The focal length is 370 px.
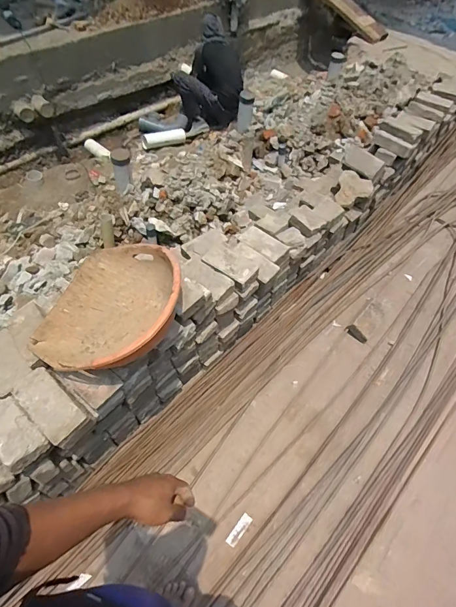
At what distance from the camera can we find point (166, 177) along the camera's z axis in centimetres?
213.6

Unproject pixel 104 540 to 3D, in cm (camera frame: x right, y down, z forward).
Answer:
(-40.0, 76.8, 119.9)

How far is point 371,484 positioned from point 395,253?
118.2cm

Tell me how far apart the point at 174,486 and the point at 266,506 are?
88.7 centimetres

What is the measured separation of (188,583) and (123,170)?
2082 millimetres

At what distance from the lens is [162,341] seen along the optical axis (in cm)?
108.8

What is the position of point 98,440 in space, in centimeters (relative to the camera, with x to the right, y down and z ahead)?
(-41.3, 44.0, 118.6)

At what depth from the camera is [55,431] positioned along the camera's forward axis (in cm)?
96.1

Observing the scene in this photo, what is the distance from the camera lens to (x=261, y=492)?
1.326 m

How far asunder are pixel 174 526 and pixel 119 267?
0.881 metres

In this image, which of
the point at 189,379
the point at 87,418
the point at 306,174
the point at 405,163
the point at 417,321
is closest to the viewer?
the point at 87,418

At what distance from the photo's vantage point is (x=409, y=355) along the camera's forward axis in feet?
5.377

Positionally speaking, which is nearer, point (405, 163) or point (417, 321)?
point (417, 321)

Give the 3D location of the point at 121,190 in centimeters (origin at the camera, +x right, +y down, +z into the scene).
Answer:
(-66.0, -70.1, 229.2)

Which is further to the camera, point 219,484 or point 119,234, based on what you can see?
point 119,234

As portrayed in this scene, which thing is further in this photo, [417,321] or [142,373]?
[417,321]

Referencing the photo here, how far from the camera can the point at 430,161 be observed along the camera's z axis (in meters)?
2.310

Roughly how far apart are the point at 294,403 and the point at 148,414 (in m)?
0.589

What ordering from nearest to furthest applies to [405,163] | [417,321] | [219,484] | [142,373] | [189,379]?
[142,373]
[219,484]
[189,379]
[417,321]
[405,163]

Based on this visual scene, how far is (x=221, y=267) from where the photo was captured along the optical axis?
1.375m

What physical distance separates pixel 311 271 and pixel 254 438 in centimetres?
87.0

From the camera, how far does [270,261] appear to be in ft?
4.852

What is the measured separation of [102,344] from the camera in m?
1.085
